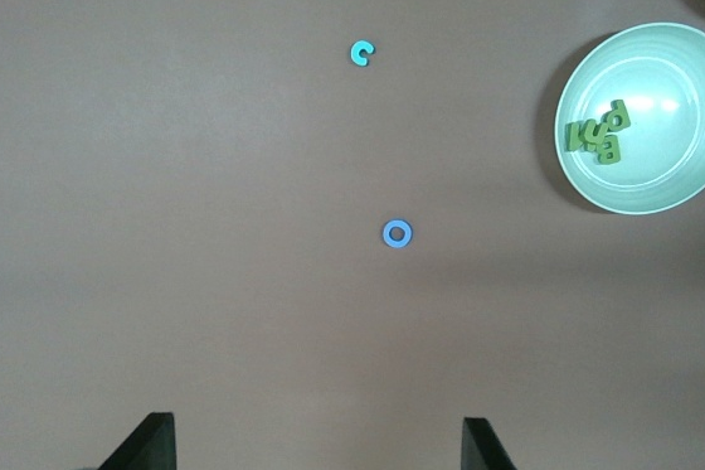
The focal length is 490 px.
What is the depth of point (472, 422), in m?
0.145
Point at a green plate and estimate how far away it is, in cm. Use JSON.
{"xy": [674, 175], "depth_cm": 54.2}
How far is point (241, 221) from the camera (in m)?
0.576
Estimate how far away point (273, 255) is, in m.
0.584
